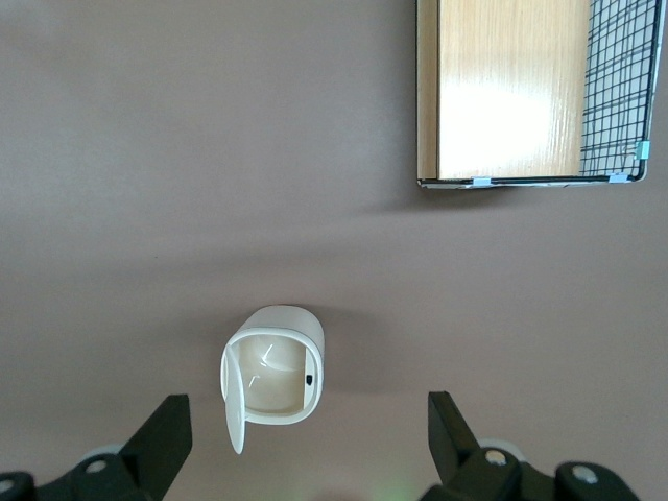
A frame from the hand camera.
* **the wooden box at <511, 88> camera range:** 428 mm
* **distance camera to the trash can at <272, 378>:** 558 mm
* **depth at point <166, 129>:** 596 mm
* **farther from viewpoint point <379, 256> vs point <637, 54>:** Point <379, 256>
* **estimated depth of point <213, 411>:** 669 mm
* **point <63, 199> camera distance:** 619 mm
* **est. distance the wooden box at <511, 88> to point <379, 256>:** 290 mm
